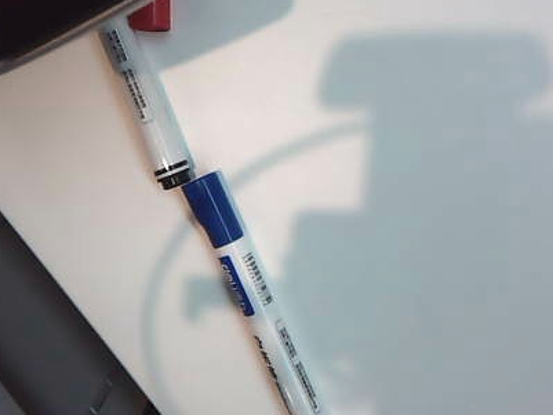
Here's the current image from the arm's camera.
(1) What is the distance between the camera and pixel (x=170, y=235)? No need to be exact. Tell me briefly.
Solution: Roughly 28 centimetres from the viewpoint.
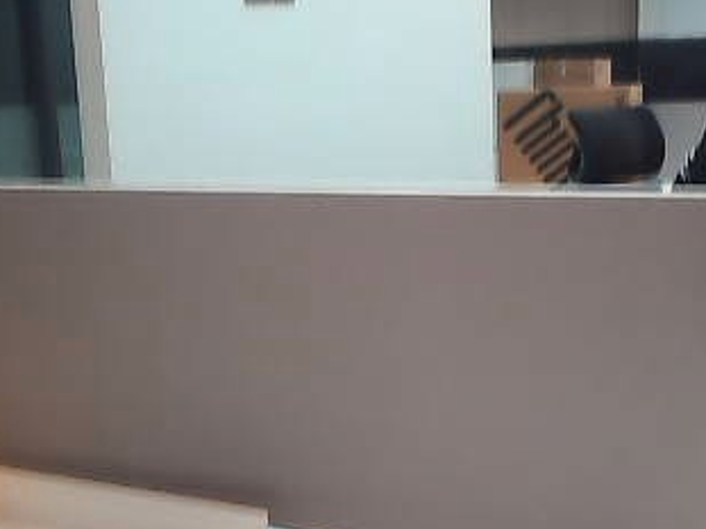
(2) What is the distance between the camera and pixel (x=51, y=409)? No need to be exact. Tell me briefly.
Solution: Roughly 104 centimetres from the viewpoint.
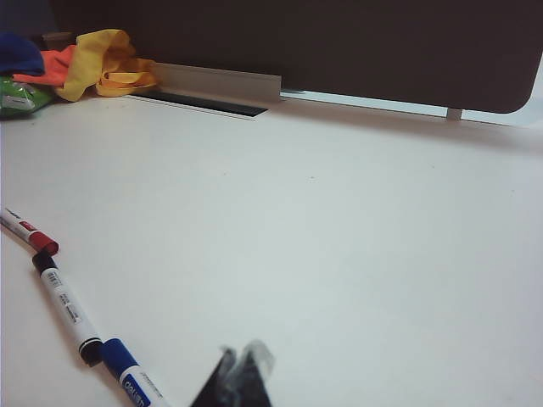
(3) What is the distance between the camera and pixel (x=160, y=378)? No need to be exact. Tell me briefly.
Solution: Roughly 25 centimetres from the viewpoint.
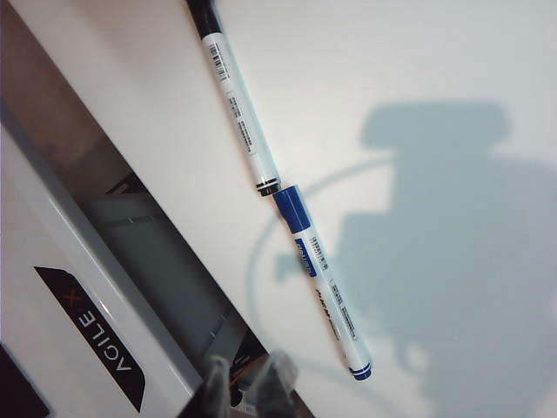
(4) What is the distance between the camera and pixel (x=332, y=326)? No need to be exact. Tell me briefly.
Solution: Roughly 28 centimetres from the viewpoint.
